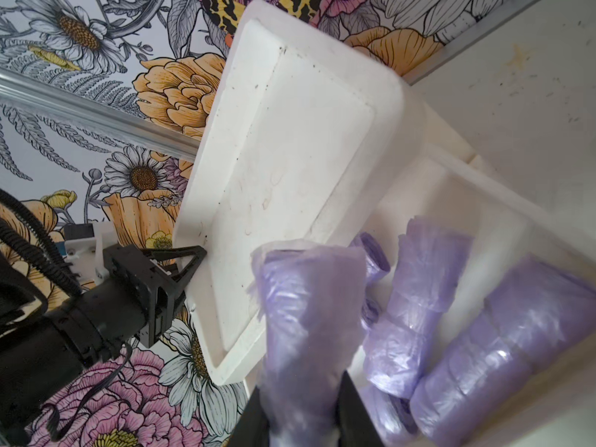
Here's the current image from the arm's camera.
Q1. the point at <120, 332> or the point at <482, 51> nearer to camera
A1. The closer one is the point at <120, 332>.

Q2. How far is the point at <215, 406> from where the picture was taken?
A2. The camera is 0.551 metres from the point at <215, 406>.

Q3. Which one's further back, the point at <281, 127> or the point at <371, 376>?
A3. The point at <281, 127>, it's more distant.

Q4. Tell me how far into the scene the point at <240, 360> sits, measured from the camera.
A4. Estimated at 0.204 metres.

